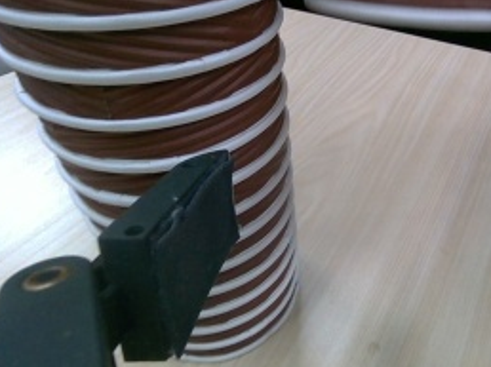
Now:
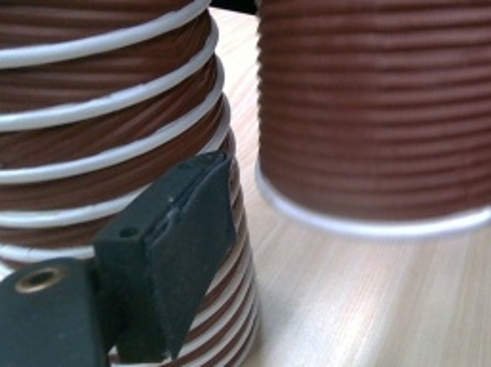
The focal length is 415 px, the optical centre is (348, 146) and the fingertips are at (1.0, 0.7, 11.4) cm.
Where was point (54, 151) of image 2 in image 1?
[152, 105]
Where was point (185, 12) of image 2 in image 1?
out of view
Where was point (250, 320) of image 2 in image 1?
[292, 284]
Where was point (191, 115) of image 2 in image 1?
[259, 82]
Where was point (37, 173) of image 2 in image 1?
[137, 124]
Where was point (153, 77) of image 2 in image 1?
[235, 44]
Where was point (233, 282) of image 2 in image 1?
[279, 246]
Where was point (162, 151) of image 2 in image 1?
[235, 112]
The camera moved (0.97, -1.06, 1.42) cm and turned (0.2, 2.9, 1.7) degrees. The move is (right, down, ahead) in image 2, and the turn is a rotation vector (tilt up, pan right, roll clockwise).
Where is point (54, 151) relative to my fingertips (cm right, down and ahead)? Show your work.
Match in image 1: (152, 105)
Lens distortion: small
Corrected for the turn = (152, 105) rotated by (-0.2, -2.9, -1.7) degrees = (125, 112)
Shift in x = 125 − 54 = 71 px
Pixels from centre = 125 − 348 = -223 px
Depth = (focal length × move right − pixels from centre × move ahead) ÷ shift = (415 × 0.97 − (-223) × 1.42) ÷ 71 = (402.55 − (-316.66)) ÷ 71 = 719.21 ÷ 71 = 10.1 cm
Right of the camera = (x − centre x) × depth ÷ focal length = (54 − 348) × 10.1 ÷ 415 = -7.2 cm
Down from the camera = (y − centre y) × depth ÷ focal length = (151 − 146) × 10.1 ÷ 415 = 0.1 cm
Offset = (right, down, depth) − fingertips = (-7.2, 0.1, 10.1) − (1.0, 0.7, 11.4) = (-8.2, -0.6, -1.3) cm
Would closing now pinch that exact spot? no
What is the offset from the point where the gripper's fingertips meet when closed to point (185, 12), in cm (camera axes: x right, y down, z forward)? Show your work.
Match in image 1: out of view, so can't triangulate
Estimated depth ≈ 10.5 cm
Right of the camera = (x − centre x) × depth ÷ focal length = (185 − 348) × 10.5 ÷ 415 = -4.1 cm
Down from the camera = (y − centre y) × depth ÷ focal length = (12 − 146) × 10.5 ÷ 415 = -3.4 cm
Offset = (right, down, depth) − fingertips = (-4.1, -3.4, 10.5) − (1.0, 0.7, 11.4) = (-5.1, -4.1, -0.9) cm
Would closing now pinch that exact spot? no
